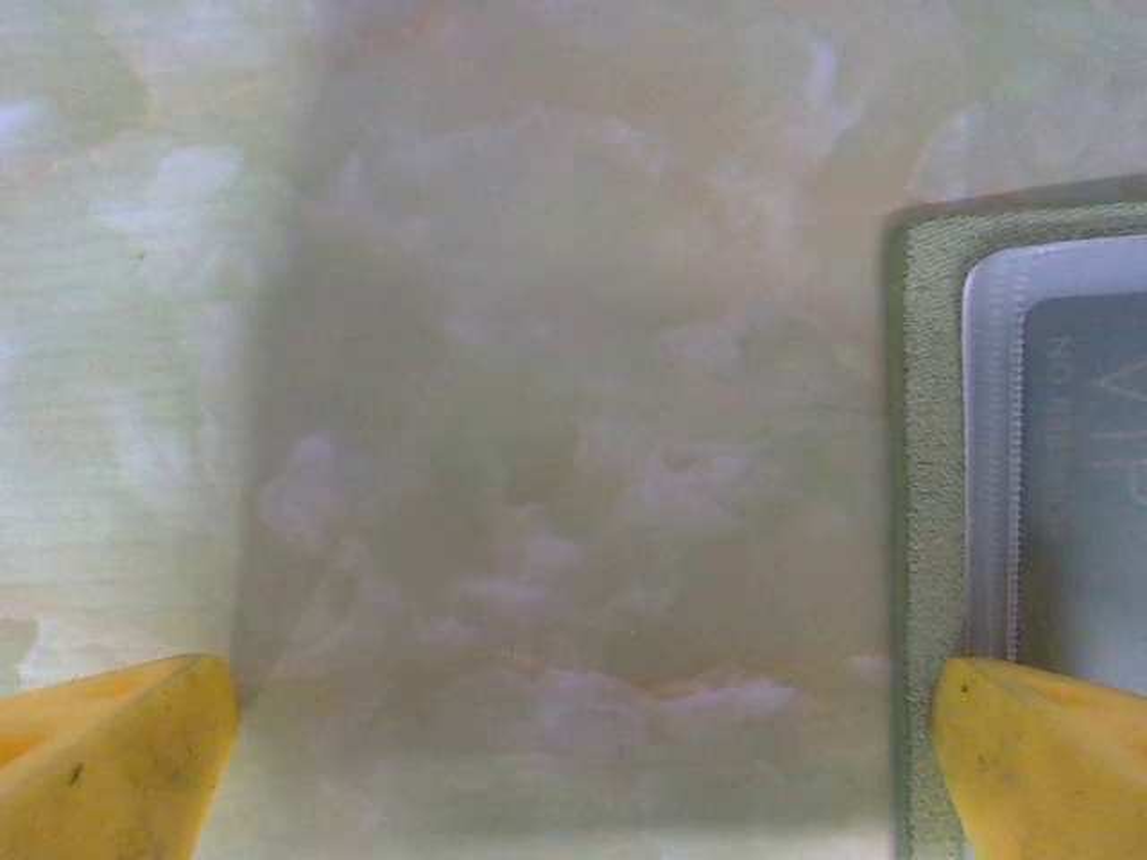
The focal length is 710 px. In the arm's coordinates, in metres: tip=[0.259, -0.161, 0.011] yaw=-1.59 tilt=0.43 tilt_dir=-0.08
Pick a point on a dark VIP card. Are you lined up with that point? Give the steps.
Dark VIP card: at (1085, 341)
Going straight down, the gripper lands at: (581, 649)
Offset right in the image ≈ 0.063 m
Offset up in the image ≈ 0.042 m
Image right, in the arm's axes = (cos(yaw), sin(yaw)) = (cos(-1.59), sin(-1.59)) = (-0.019, -1.000)
Image up, in the arm's axes = (-sin(yaw), cos(yaw)) = (1.000, -0.019)
Move = offset right · image right + offset up · image up = 0.063 · (-0.019, -1.000) + 0.042 · (1.000, -0.019) = (0.041, -0.064) m
Goal = tip + move = (0.259, -0.161) + (0.041, -0.064) = (0.300, -0.225) m
Length of the move = √(0.041² + (-0.064)²) = 0.076 m
Lined up (within 0.02 m)? 0.076 ≥ 0.02, so no
